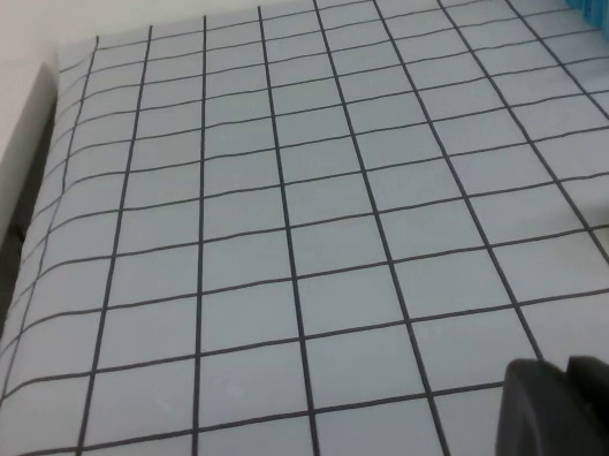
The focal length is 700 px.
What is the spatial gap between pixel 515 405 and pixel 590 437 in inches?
0.88

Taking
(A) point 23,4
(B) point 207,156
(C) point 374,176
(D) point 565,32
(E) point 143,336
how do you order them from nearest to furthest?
(E) point 143,336, (C) point 374,176, (B) point 207,156, (D) point 565,32, (A) point 23,4

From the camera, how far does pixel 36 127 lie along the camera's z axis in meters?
0.545

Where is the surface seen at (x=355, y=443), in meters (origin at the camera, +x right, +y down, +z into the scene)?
(0.019, 0.082, 0.267)

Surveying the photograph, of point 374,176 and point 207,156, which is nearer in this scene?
point 374,176

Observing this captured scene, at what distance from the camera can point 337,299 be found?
326 millimetres

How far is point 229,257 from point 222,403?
9.1 cm

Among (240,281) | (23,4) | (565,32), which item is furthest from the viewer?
(23,4)

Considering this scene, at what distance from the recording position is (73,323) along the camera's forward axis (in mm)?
336

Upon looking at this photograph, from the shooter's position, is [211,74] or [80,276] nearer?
[80,276]

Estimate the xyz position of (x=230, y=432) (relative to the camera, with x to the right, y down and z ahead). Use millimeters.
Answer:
(-29, 81, 277)

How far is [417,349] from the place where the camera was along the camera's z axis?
0.982ft

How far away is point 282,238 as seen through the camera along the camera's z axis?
1.200 feet

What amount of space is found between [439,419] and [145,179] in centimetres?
23.9

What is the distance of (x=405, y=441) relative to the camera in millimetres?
266

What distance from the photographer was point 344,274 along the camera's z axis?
33.9 cm

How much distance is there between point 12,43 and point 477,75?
0.397m

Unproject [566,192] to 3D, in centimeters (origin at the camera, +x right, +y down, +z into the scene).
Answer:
(13.5, -1.8, 36.5)

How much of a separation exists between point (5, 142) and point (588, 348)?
0.402 meters

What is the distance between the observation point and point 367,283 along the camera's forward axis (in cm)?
33.3

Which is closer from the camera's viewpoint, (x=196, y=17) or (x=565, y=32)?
(x=565, y=32)

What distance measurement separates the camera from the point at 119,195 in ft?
1.368

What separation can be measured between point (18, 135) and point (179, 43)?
0.494 ft
